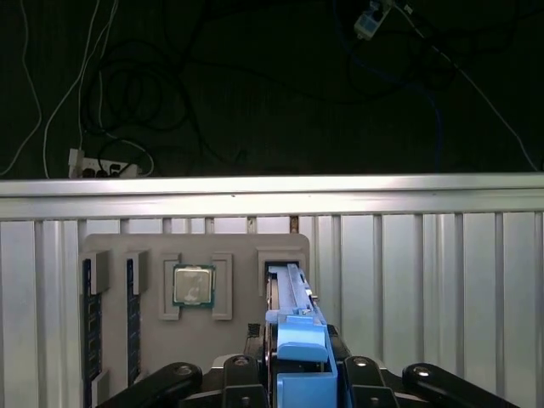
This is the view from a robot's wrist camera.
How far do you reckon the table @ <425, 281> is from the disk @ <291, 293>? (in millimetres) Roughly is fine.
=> Best guess: 202 millimeters.
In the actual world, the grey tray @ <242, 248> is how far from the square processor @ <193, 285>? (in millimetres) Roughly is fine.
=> It comes to 54 millimeters.
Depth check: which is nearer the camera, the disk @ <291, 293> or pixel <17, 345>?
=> the disk @ <291, 293>
